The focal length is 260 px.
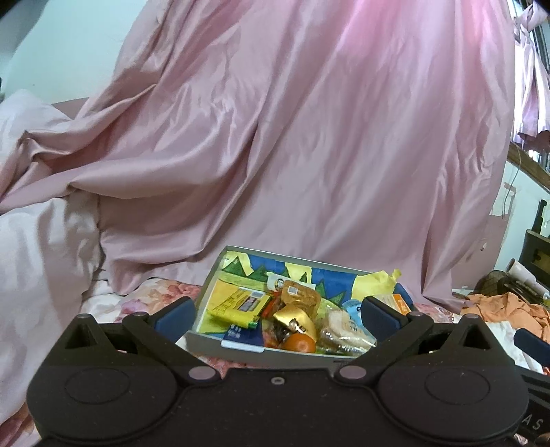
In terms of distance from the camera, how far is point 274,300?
0.360 metres

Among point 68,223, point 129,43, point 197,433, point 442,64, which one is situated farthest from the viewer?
point 442,64

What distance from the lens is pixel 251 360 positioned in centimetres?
26.3

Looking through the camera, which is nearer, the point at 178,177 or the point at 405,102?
the point at 178,177

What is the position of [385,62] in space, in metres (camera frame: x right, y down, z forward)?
(0.243, -0.394, 0.445)

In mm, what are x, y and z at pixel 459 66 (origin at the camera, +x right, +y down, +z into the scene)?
(547, -513, 493)

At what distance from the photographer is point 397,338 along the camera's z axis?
7.4cm

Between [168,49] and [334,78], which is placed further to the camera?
[334,78]

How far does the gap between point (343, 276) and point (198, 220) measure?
0.300m

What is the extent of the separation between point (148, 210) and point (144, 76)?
243 mm

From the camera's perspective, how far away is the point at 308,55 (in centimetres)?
39.0

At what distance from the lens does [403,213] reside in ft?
1.881

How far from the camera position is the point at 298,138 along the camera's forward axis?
53.6 centimetres

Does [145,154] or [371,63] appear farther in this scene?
[371,63]

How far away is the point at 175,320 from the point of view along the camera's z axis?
0.111m

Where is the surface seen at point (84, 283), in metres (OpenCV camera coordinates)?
(-0.295, 0.072, 0.308)

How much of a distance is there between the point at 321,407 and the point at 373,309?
0.269 ft

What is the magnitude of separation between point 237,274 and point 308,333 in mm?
199

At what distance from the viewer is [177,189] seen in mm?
354

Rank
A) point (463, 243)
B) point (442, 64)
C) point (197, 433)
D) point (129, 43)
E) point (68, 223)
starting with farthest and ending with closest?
point (463, 243), point (442, 64), point (129, 43), point (68, 223), point (197, 433)

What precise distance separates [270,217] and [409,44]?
20.95 inches

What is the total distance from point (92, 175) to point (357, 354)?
39.0 centimetres

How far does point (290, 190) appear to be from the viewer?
550 millimetres
